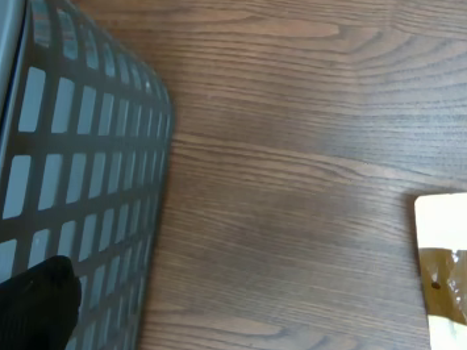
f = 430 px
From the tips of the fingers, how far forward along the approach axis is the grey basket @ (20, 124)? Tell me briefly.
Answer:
About 0.079 meters, forward only.
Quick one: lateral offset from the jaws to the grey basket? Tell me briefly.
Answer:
Estimate: 0.105 meters left.
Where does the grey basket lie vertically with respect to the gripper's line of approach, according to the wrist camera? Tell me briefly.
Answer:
Looks like 0.002 meters up.
